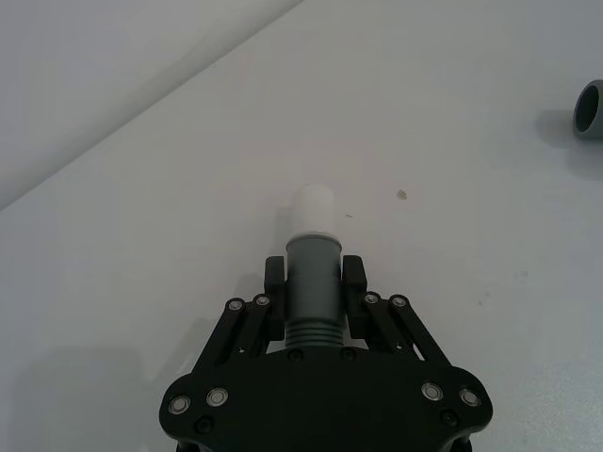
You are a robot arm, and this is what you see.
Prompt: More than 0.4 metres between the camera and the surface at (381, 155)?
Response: no

